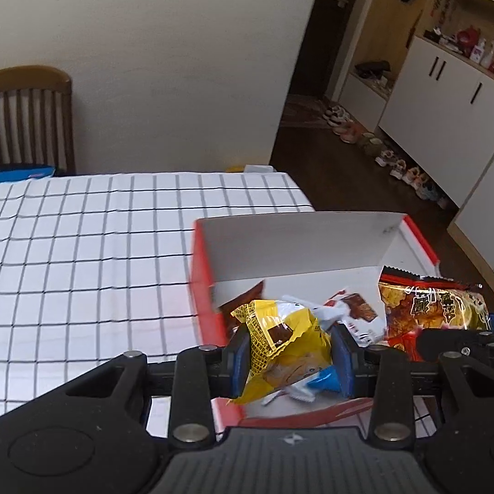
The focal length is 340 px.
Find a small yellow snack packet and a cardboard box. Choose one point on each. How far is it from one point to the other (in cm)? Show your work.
Small yellow snack packet: at (289, 346), depth ≈ 12.8 cm
Cardboard box: at (304, 255), depth ≈ 43.6 cm
Offset in the image plane ≈ 3.4 cm
Depth offset = 43.6 − 12.8 = 30.8 cm
Total distance = √(offset in the image plane² + depth offset²) = √(3.4² + 30.8²) = 31.0 cm
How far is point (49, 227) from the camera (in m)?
0.40
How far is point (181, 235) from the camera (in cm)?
45.7
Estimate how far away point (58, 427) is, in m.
0.05
